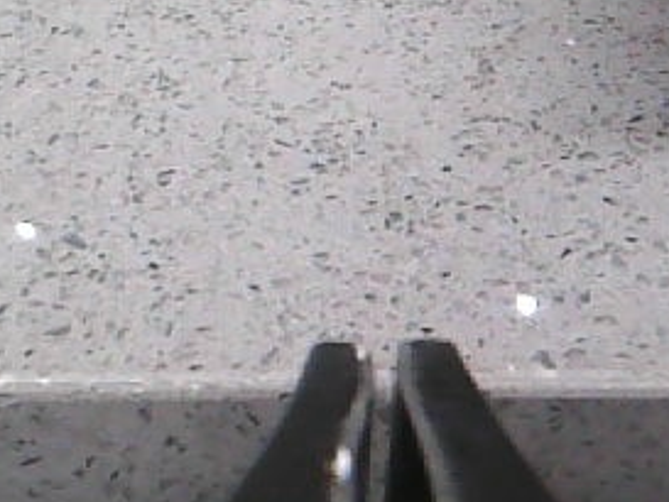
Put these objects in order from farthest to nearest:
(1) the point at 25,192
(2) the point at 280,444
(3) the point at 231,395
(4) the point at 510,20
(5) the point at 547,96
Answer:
(4) the point at 510,20 → (5) the point at 547,96 → (1) the point at 25,192 → (3) the point at 231,395 → (2) the point at 280,444

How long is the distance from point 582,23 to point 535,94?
0.102 feet

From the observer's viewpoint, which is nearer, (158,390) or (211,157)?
(158,390)

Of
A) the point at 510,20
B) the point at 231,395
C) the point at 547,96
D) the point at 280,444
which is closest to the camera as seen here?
the point at 280,444

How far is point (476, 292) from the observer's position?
0.674 feet

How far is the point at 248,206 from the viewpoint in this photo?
22.0 centimetres

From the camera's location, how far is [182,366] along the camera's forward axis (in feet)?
0.636

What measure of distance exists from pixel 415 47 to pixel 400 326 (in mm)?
82

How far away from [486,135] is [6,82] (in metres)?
0.098

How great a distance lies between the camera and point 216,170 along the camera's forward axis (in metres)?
0.227

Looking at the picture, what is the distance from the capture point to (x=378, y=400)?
141mm

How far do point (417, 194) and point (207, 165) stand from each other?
4.0 cm

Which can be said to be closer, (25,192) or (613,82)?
(25,192)

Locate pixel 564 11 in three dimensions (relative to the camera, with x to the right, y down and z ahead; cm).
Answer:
(5.3, -5.5, 27.1)

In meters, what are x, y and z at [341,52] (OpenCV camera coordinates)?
(0.001, -0.043, 0.257)

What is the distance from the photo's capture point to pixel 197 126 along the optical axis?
0.237 m

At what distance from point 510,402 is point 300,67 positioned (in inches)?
3.66

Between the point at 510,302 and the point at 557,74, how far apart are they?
0.069 metres

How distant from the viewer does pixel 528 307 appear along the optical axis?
0.203 metres

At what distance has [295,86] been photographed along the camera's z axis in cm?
24.7

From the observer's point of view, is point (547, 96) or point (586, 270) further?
point (547, 96)

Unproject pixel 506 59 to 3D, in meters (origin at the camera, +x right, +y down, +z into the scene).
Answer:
(0.037, -0.041, 0.256)

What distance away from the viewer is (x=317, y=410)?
10.0 cm
